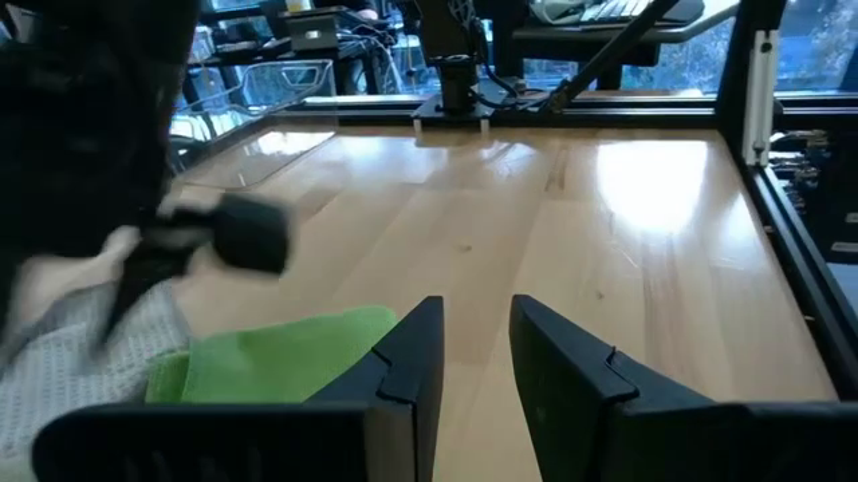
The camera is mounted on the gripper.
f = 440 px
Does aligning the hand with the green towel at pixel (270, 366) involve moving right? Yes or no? No.
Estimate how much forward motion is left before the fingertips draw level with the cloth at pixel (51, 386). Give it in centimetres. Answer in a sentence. Along where the gripper points, the separation between its tips and the cloth at pixel (51, 386) is 14.4 cm.
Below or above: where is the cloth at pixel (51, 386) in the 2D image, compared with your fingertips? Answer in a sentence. The cloth at pixel (51, 386) appears below the fingertips in the 2D image.
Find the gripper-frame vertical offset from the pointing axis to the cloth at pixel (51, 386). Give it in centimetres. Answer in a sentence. The gripper's vertical error to the cloth at pixel (51, 386), expressed in its own frame, is 13.4 cm down.
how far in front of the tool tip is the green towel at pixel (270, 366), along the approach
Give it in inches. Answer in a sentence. Ignoring sideways offset, the green towel at pixel (270, 366) is ahead of the fingertips along the tool axis by 5.8 in.
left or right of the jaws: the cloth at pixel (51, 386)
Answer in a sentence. The lateral correction needed for the cloth at pixel (51, 386) is to the left.
